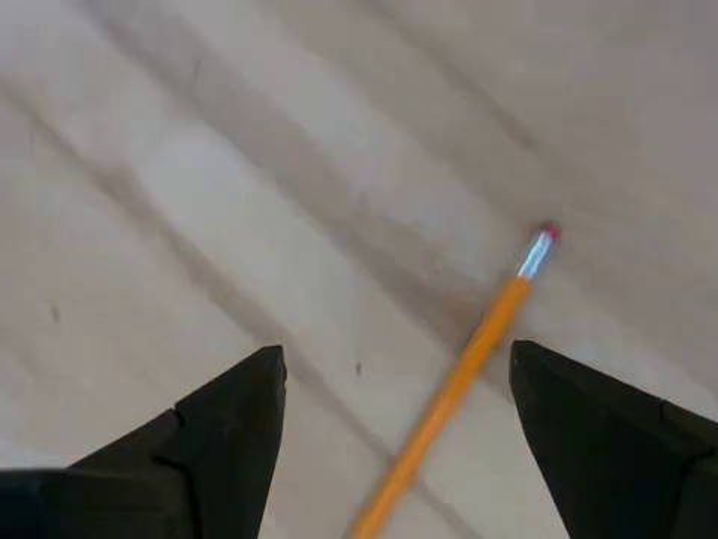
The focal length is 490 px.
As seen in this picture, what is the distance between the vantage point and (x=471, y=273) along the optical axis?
0.163 metres

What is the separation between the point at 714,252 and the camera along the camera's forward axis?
0.151 metres

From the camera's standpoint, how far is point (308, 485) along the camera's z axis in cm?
17.8

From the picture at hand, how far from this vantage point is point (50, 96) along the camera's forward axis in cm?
19.1

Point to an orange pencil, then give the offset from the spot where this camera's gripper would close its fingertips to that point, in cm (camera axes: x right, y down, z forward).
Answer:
(458, 381), offset (2.6, 1.8, 5.6)

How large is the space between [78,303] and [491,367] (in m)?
0.161

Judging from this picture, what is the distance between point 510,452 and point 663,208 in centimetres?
9.3

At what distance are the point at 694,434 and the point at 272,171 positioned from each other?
0.478 feet

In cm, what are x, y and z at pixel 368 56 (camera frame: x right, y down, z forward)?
(0.3, -7.3, 16.7)

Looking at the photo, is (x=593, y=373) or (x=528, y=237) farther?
(x=528, y=237)

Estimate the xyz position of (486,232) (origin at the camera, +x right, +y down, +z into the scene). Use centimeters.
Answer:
(4.2, -1.2, 16.2)

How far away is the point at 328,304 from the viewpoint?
0.569 ft

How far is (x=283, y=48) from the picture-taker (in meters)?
0.172

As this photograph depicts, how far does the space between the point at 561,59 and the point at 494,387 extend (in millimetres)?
109

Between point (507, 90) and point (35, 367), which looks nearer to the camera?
point (507, 90)

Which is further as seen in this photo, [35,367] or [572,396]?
[35,367]

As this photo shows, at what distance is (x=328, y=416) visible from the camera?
0.176 metres

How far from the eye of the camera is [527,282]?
0.160 meters
